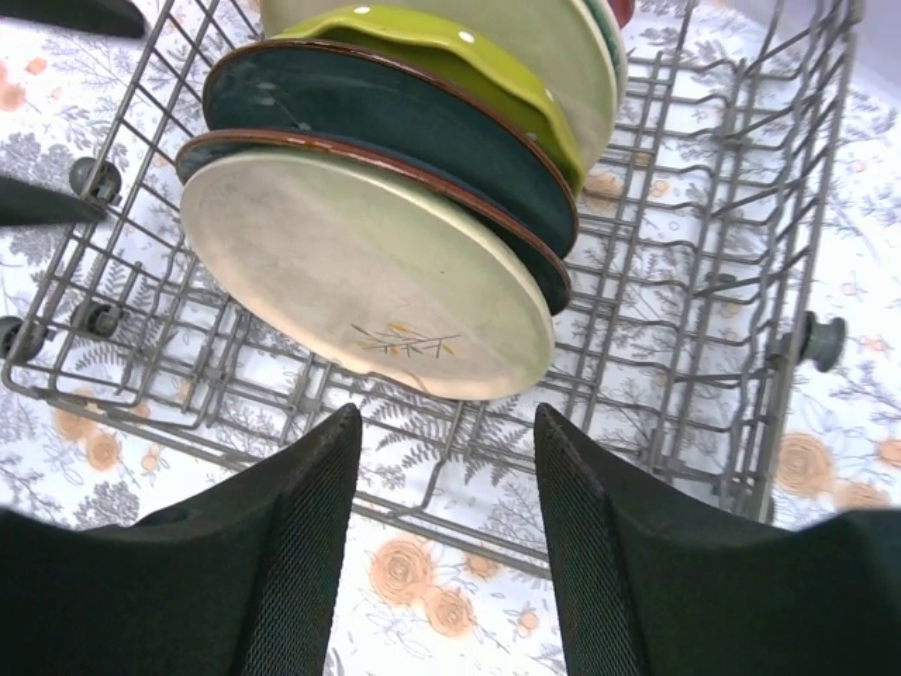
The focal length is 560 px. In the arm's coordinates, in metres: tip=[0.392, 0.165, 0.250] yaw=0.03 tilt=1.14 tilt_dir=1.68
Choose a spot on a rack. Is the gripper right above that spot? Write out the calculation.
Rack: pixel (686, 331)
Going straight down, the gripper lands at: (506, 460)
Offset right in the picture ≈ 0.121 m
Offset up in the picture ≈ 0.082 m
Picture right, in the arm's axes = (cos(yaw), sin(yaw)) = (cos(0.03), sin(0.03)) = (1.000, 0.030)
Picture up, in the arm's axes = (-sin(yaw), cos(yaw)) = (-0.030, 1.000)
Move = offset right · picture right + offset up · picture up = 0.121 · (1.000, 0.030) + 0.082 · (-0.030, 1.000) = (0.119, 0.086) m
Goal = tip + move = (0.392, 0.165) + (0.119, 0.086) = (0.511, 0.251) m
Length of the move = √(0.119² + 0.086²) = 0.147 m
Lined up (within 0.02 m)? 0.147 ≥ 0.02, so no
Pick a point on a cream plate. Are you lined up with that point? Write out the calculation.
Cream plate: pixel (345, 254)
Going straight down, the gripper lands at: (506, 460)
Offset right in the picture ≈ -0.068 m
Offset up in the picture ≈ 0.094 m
Picture right, in the arm's axes = (cos(yaw), sin(yaw)) = (cos(0.03), sin(0.03)) = (1.000, 0.030)
Picture up, in the arm's axes = (-sin(yaw), cos(yaw)) = (-0.030, 1.000)
Move = offset right · picture right + offset up · picture up = -0.068 · (1.000, 0.030) + 0.094 · (-0.030, 1.000) = (-0.071, 0.092) m
Goal = tip + move = (0.392, 0.165) + (-0.071, 0.092) = (0.321, 0.257) m
Length of the move = √((-0.071)² + 0.092²) = 0.116 m
Lined up (within 0.02 m)? 0.116 ≥ 0.02, so no
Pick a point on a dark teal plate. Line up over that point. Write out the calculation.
Dark teal plate: pixel (289, 85)
Going straight down, the gripper lands at: (506, 460)
Offset right in the picture ≈ -0.081 m
Offset up in the picture ≈ 0.156 m
Picture right, in the arm's axes = (cos(yaw), sin(yaw)) = (cos(0.03), sin(0.03)) = (1.000, 0.030)
Picture up, in the arm's axes = (-sin(yaw), cos(yaw)) = (-0.030, 1.000)
Move = offset right · picture right + offset up · picture up = -0.081 · (1.000, 0.030) + 0.156 · (-0.030, 1.000) = (-0.086, 0.154) m
Goal = tip + move = (0.392, 0.165) + (-0.086, 0.154) = (0.306, 0.319) m
Length of the move = √((-0.086)² + 0.154²) = 0.176 m
Lined up to begin with (within 0.02 m)? 0.176 ≥ 0.02, so no
